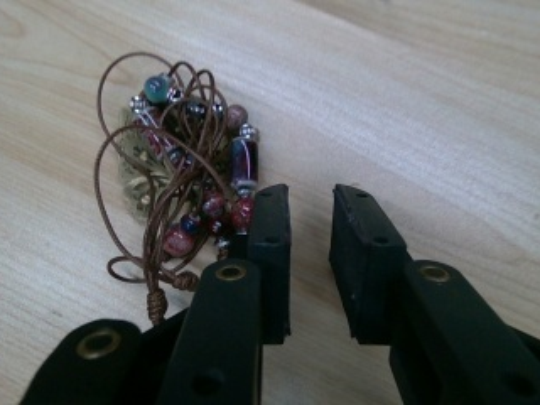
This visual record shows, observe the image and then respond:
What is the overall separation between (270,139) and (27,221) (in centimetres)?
8.6

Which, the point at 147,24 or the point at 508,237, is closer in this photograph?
the point at 508,237

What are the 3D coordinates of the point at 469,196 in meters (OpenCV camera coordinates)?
(0.064, -0.002, 0.115)

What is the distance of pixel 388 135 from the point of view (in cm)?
12.1

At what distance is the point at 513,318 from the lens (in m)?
0.107

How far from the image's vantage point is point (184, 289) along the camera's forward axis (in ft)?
0.360

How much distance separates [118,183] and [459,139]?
0.114 metres

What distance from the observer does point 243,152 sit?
11.2cm

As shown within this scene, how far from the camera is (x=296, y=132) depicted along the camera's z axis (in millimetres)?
123

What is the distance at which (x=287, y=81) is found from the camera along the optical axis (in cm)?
12.7

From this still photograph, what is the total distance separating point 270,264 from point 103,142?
8.4 centimetres

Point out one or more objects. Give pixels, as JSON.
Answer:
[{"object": "tangled brown cord necklace", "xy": [191, 159]}]

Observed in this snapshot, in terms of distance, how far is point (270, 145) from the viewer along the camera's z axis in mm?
123

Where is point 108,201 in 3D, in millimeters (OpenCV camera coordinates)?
(-54, 0, 123)

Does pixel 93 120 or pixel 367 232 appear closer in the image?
pixel 367 232

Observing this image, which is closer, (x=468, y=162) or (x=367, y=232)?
(x=367, y=232)

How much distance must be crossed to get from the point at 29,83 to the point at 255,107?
8.3 cm

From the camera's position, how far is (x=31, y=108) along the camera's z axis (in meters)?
0.132
